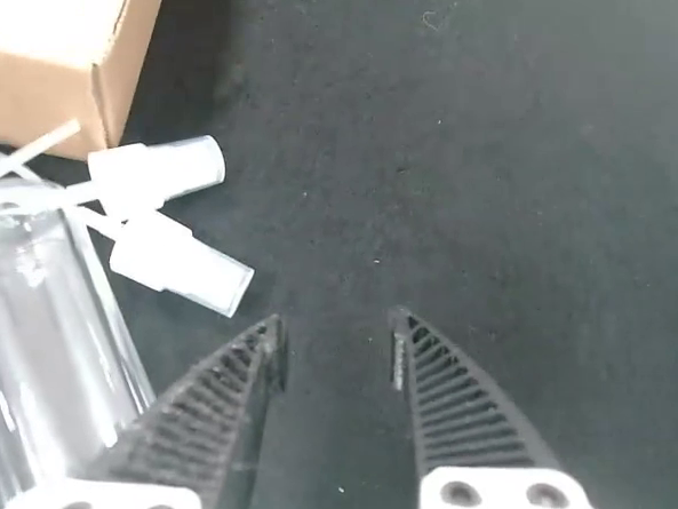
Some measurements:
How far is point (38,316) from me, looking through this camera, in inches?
approx. 6.3 inches
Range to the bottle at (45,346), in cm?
approx. 15.9 centimeters
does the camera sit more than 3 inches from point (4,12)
yes
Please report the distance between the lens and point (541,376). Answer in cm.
approx. 21.3 centimeters
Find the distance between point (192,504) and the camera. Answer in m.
approx. 0.074 meters
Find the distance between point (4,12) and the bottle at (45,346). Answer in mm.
approx. 95 millimeters
